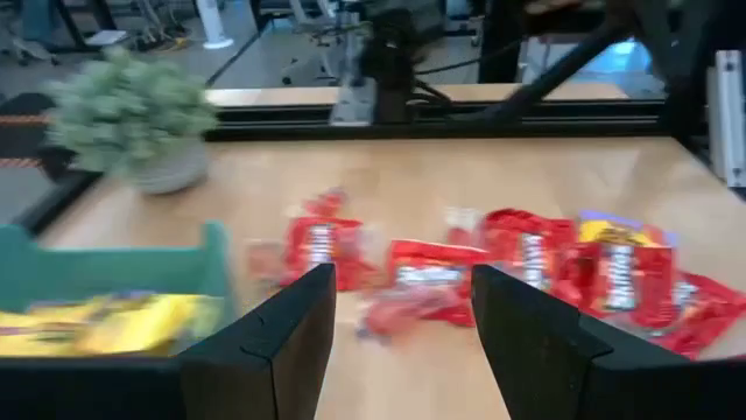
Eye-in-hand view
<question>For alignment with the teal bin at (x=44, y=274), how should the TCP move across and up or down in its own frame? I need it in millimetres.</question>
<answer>273 mm left, then 91 mm down.</answer>
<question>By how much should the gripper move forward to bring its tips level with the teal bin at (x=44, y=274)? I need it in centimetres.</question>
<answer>16.4 cm.</answer>
